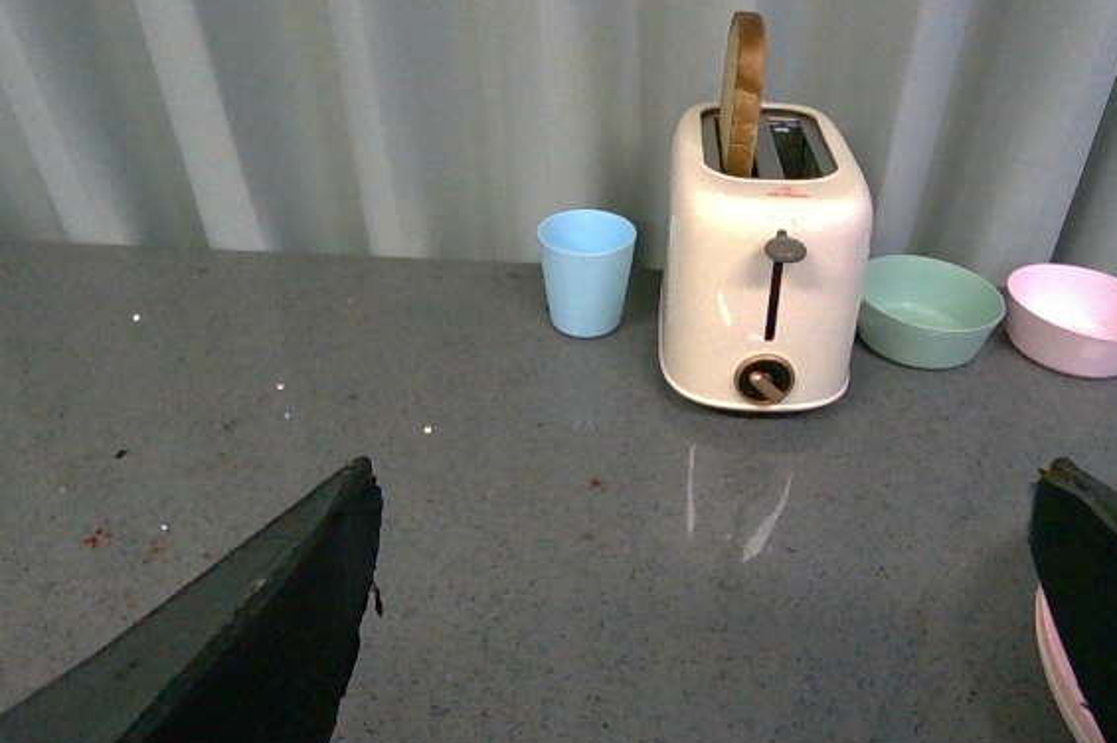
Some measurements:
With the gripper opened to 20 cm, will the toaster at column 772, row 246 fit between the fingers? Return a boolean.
True
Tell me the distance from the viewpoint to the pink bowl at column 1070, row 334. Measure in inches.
24.0 in
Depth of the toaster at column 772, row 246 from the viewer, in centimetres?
46.5 cm
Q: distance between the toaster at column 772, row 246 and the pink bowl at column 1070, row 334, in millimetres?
301 mm
